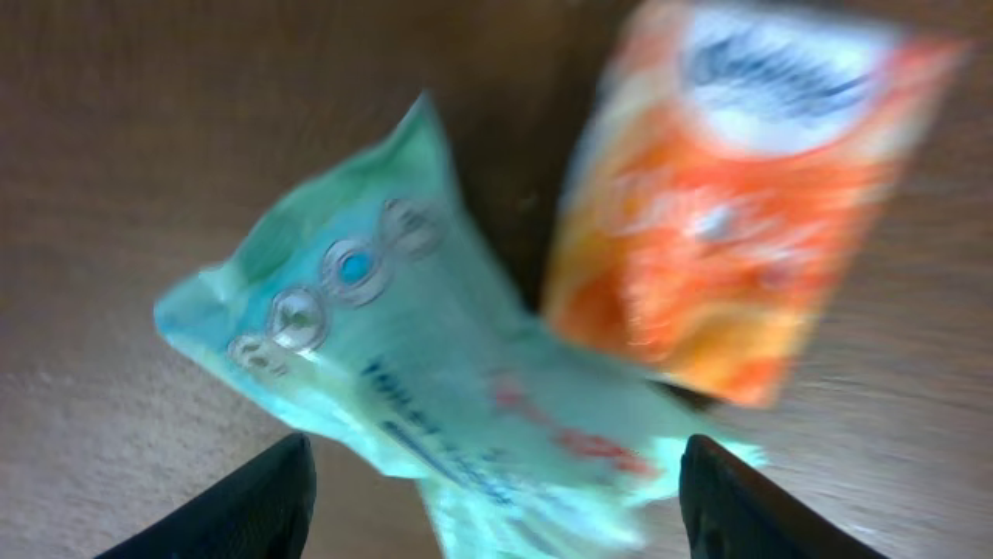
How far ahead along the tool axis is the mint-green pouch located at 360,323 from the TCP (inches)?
1.1 in.
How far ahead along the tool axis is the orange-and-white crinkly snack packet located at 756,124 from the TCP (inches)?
1.1 in.
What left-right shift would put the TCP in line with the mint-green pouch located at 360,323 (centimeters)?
3.0 cm left.
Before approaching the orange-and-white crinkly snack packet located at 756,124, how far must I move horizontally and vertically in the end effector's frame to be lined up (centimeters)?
5.0 cm right, 5.8 cm up.
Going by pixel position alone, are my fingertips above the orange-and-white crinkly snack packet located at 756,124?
No.
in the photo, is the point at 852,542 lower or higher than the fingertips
Lower.
